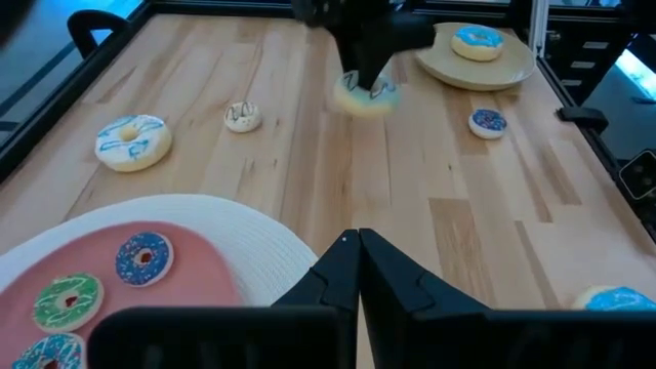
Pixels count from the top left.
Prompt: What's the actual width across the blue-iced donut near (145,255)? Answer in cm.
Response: 4.9 cm.

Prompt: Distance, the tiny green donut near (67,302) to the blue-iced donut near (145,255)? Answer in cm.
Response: 6.5 cm.

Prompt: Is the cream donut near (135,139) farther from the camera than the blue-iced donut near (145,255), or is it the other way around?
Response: The cream donut.

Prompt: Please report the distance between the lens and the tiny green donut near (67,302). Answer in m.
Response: 0.269 m.

